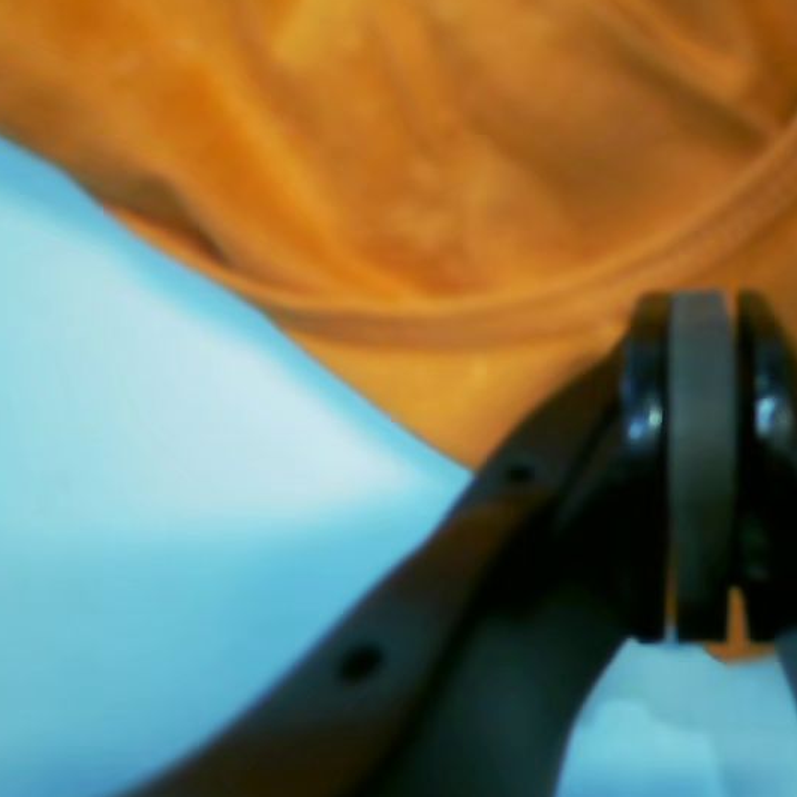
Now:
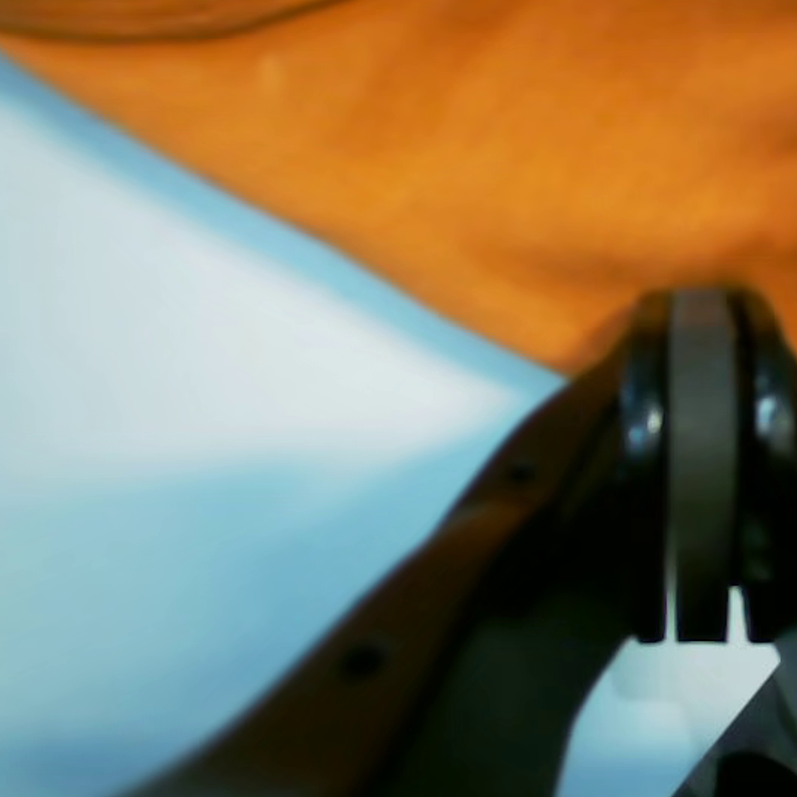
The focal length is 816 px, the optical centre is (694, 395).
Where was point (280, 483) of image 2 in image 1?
hidden
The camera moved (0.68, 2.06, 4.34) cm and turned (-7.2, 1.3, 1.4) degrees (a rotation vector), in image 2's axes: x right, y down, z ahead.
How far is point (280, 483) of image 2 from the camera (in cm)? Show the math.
Match in image 1: hidden, so can't triangulate
Depth ≈ 15.0 cm
